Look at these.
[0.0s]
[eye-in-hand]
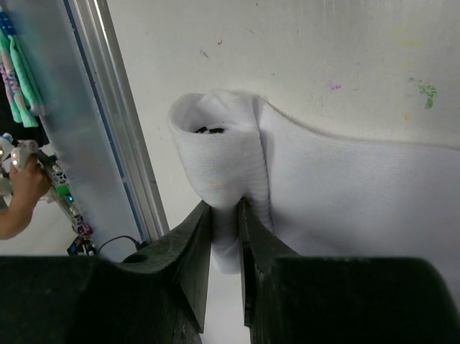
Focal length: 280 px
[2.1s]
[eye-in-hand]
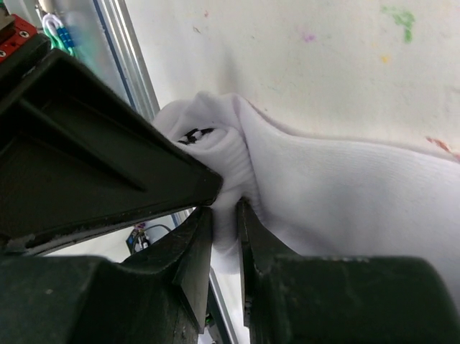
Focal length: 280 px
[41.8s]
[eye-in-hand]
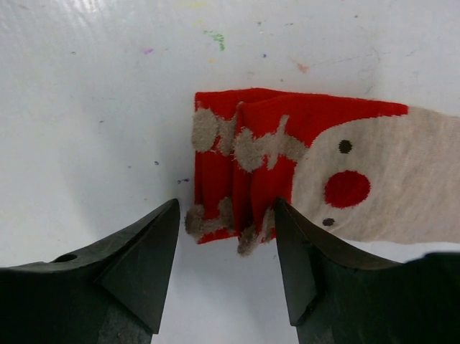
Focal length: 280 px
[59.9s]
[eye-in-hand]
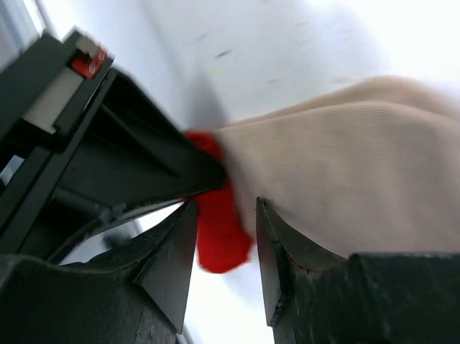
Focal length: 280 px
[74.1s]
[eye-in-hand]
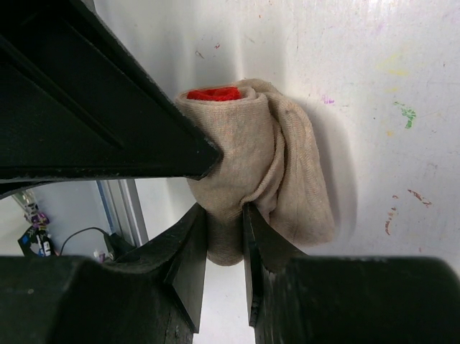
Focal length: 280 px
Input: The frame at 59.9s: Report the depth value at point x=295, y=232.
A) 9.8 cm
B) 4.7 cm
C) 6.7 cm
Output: A) 9.8 cm
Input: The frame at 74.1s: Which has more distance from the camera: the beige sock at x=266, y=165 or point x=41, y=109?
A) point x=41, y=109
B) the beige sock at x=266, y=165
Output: B) the beige sock at x=266, y=165
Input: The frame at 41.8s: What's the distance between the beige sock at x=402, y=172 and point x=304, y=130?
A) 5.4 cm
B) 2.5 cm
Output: A) 5.4 cm
